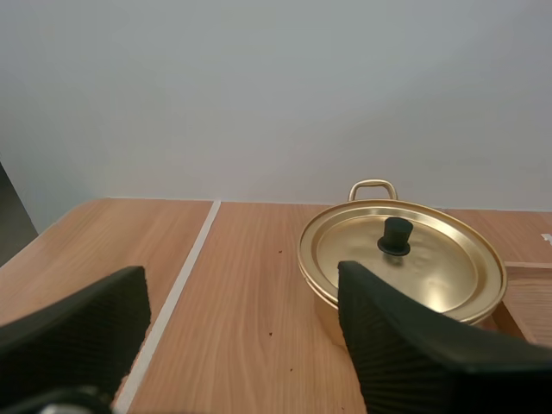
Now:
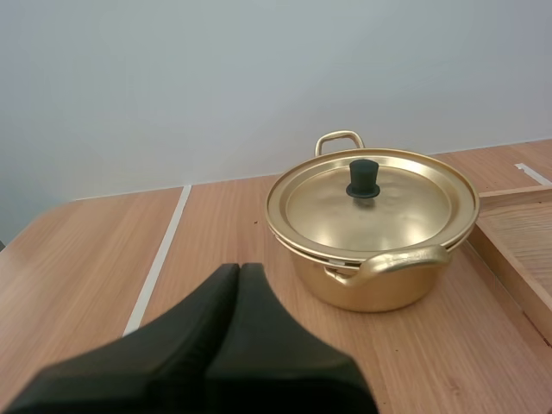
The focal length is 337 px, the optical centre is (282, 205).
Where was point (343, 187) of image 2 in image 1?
[375, 239]
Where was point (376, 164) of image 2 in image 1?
[411, 224]
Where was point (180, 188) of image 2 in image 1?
[210, 202]
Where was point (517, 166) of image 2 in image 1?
[544, 236]
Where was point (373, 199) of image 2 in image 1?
[403, 258]
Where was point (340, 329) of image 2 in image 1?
[352, 378]
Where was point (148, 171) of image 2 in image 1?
[183, 182]
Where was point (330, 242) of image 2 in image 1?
hidden
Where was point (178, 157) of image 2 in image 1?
[214, 173]
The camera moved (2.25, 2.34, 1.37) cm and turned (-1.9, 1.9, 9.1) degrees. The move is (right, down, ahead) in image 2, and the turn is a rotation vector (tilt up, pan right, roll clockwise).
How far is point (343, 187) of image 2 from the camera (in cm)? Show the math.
Match in image 1: (375, 239)
Lens distortion: small
Corrected for the turn = (375, 239) rotated by (1.9, -1.9, -9.1) degrees = (366, 213)
Shift in y = 213 - 187 = 26 px
Pixels from centre = 213 - 205 = 8 px
Depth = (focal length * move down - pixels from centre * move ahead) / shift = (337 * 2.34 - 8 * 1.37) / 26 = (788.58 - 10.96) / 26 = 777.62 / 26 = 29.9 cm
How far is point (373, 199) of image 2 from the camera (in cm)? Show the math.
Match in image 1: (403, 258)
Lens distortion: small
Corrected for the turn = (403, 258) rotated by (1.9, -1.9, -9.1) degrees = (396, 228)
Shift in y = 228 - 199 = 29 px
Pixels from centre = 228 - 205 = 23 px
Depth = (focal length * move down - pixels from centre * move ahead) / shift = (337 * 2.34 - 23 * 1.37) / 29 = (788.58 - 31.51) / 29 = 757.07 / 29 = 26.1 cm
